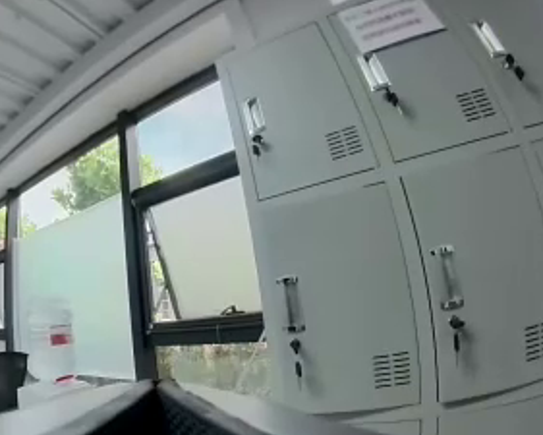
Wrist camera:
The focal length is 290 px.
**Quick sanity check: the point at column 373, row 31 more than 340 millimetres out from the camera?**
Yes.

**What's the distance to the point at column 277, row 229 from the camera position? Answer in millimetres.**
641 millimetres.

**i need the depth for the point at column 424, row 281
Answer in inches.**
21.4 inches.

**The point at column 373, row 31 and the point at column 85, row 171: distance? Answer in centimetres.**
208.3 centimetres.

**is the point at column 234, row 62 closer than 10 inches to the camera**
No.

